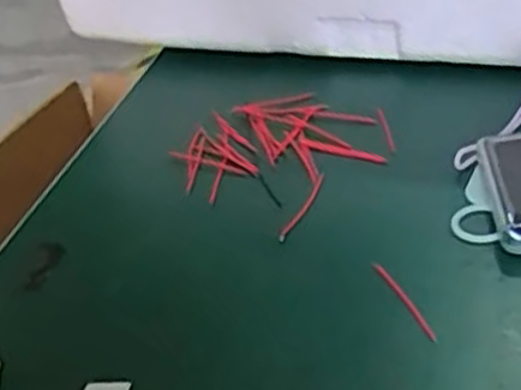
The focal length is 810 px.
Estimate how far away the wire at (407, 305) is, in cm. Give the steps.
Edge pixels: (375, 263), (436, 341)
True size ≈ 3.4 cm
Apparent size = √((436 - 375)² + (341 - 263)²) = 99 px
Distance from the camera = focal length · true size / apparent size = 810 · 3.4 / 99 = 27.8 cm
